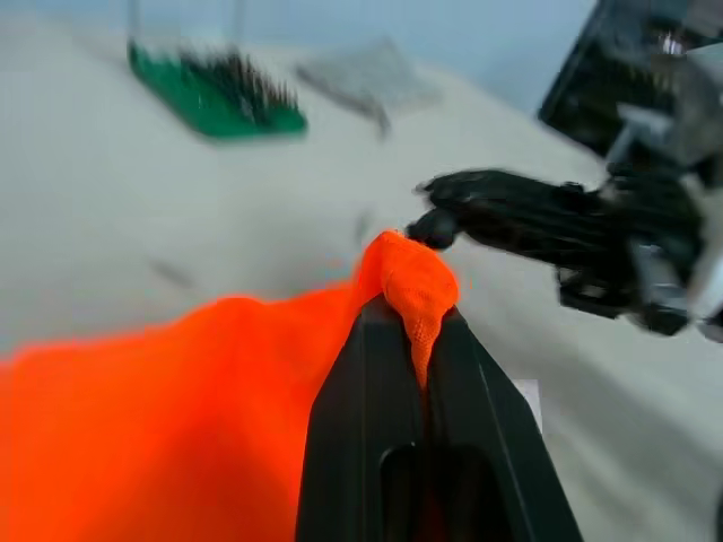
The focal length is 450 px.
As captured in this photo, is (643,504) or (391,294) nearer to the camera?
(391,294)

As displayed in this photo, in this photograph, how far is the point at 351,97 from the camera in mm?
517

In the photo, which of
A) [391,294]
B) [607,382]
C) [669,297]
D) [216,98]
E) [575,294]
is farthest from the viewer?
[216,98]

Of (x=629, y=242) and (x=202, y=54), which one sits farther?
(x=202, y=54)

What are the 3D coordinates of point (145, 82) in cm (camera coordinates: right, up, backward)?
(-19.8, 17.6, -40.9)

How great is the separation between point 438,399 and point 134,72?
1.538ft

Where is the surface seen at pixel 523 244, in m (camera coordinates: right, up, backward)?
(0.068, 0.012, -0.186)

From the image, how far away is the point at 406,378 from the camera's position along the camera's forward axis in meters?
0.065

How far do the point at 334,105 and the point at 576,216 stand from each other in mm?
387

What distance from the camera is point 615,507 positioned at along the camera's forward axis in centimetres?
20.5

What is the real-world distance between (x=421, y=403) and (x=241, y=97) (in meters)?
0.393

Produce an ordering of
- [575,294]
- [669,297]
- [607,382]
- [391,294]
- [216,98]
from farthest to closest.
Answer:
[216,98]
[607,382]
[575,294]
[669,297]
[391,294]

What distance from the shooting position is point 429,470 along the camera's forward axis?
0.202 feet

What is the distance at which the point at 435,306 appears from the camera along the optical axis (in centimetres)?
7.6

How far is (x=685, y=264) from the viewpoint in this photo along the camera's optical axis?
0.159 m

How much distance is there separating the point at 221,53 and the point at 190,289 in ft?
1.067

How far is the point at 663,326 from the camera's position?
0.494ft

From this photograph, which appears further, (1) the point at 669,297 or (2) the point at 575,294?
(2) the point at 575,294

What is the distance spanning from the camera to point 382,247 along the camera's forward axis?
10.0 centimetres

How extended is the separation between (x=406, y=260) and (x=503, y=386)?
30mm

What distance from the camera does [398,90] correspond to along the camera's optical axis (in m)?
0.565

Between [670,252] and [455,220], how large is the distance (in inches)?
3.11

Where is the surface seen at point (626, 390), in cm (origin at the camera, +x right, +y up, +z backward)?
(16.4, -7.2, -27.2)
